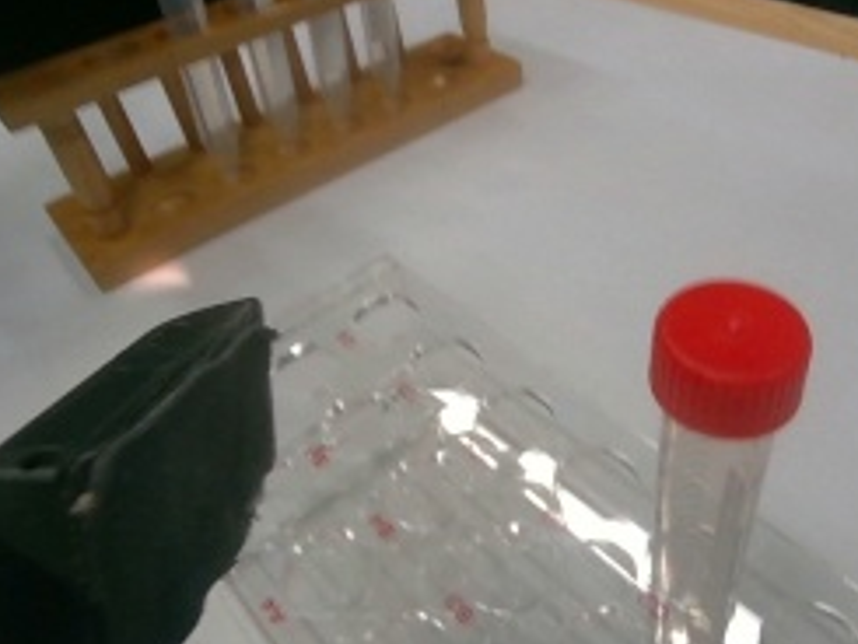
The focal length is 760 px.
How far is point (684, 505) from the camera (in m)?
0.118
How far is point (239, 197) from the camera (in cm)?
34.5
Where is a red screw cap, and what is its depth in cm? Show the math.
Position in the image: (730, 344)
Opposite edges: (652, 346), (804, 371)
Apparent span = sqrt((804 - 652)**2 + (371 - 346)**2) = 154 px
Real span ~ 2.0 cm
Depth = focal length * real span / apparent span = 760 * 2.0 / 154 = 9.9 cm
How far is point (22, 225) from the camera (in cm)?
36.7
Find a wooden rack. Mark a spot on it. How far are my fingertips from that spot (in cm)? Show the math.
Where the fingertips would meet: at (591, 338), depth ~ 11.2 cm
Wooden rack: at (138, 215), depth ~ 34.0 cm
Ahead = object depth - fingertip depth = 34.0 - 11.2 = 22.8 cm
Right of the fingertips ~ -18.5 cm
Down from the fingertips ~ -4.2 cm
Total distance = sqrt(ahead**2 + right**2 + down**2) = sqrt(22.8**2 + (-18.5)**2 + (-4.2)**2) = 29.7 cm
